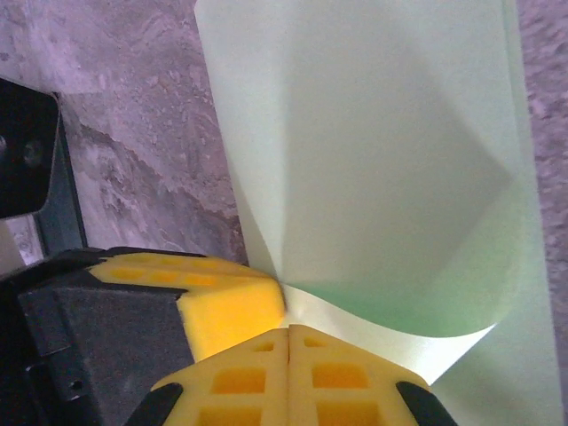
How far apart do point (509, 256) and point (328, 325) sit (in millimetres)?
59

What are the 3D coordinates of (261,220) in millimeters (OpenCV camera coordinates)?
(-9, 3, 128)

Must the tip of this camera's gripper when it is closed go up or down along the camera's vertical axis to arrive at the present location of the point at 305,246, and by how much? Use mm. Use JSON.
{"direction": "up", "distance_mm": 25}

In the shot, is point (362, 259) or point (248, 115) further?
point (248, 115)

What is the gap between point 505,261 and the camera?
0.068 metres

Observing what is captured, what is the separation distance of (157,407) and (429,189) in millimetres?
68

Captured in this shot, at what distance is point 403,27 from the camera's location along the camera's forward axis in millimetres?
73

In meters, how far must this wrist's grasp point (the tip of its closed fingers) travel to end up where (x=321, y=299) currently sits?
0.021

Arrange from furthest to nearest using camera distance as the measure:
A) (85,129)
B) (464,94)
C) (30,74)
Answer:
(30,74) > (85,129) > (464,94)

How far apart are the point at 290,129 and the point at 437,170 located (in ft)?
0.154

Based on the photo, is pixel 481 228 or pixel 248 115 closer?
pixel 481 228

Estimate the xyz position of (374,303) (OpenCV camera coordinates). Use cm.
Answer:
(2.5, 2.5, 9.5)

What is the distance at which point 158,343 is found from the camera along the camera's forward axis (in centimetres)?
9.6

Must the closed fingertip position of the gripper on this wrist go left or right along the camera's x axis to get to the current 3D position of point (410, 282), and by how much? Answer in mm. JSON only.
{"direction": "right", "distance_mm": 30}

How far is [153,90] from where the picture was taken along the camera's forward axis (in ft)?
0.565

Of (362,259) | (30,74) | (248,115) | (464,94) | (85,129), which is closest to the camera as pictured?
(464,94)

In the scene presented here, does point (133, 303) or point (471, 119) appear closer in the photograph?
point (471, 119)

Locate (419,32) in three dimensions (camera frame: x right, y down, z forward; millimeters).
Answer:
(28, -37, 71)

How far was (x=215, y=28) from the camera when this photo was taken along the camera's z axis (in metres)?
0.123

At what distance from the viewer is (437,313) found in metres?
0.082

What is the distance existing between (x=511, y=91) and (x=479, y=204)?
22mm

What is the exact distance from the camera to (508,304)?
70 millimetres

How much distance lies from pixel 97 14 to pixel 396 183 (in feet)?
0.721

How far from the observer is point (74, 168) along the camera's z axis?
35.8 centimetres

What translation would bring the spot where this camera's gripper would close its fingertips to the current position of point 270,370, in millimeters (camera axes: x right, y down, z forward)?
(-4, -4, -25)

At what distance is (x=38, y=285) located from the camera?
10.7 centimetres
